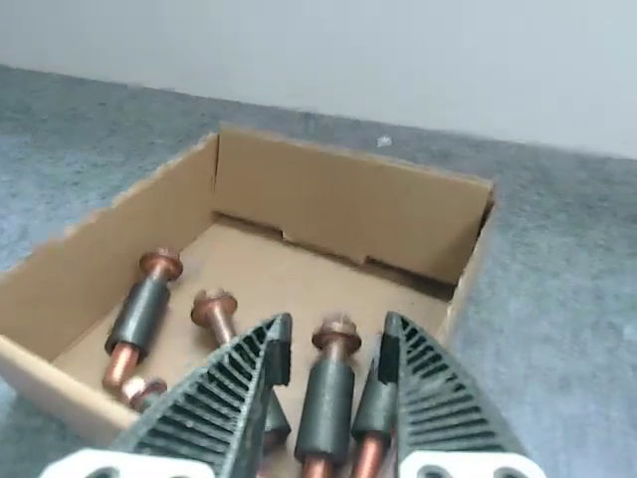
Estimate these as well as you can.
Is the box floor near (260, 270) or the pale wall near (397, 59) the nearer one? the box floor
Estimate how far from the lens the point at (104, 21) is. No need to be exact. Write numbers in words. forty-two centimetres
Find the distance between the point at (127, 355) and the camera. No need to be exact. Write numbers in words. eighteen centimetres
